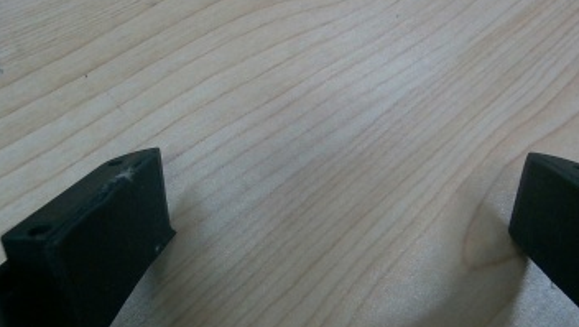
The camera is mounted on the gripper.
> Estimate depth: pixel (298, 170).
Roughly 11.1 cm
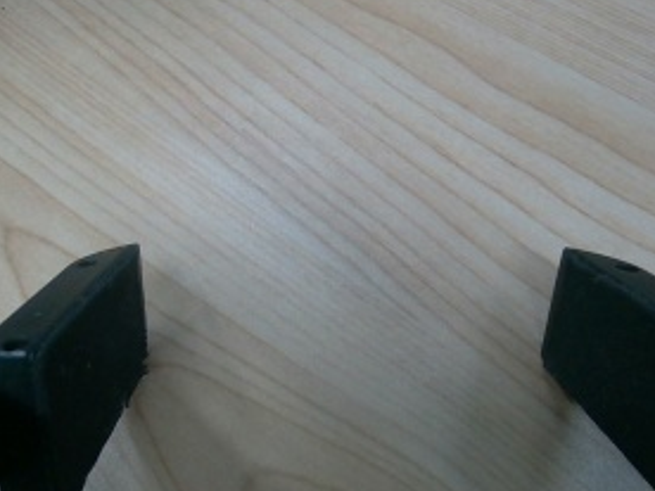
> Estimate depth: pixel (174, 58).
Roughly 14.3 cm
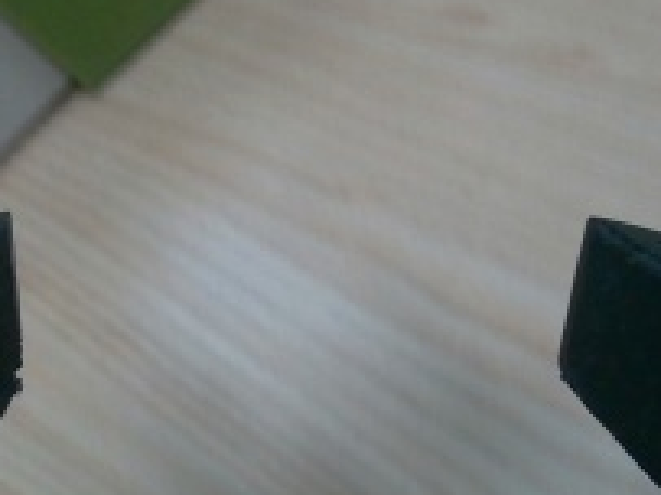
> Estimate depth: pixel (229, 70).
Roughly 23.9 cm
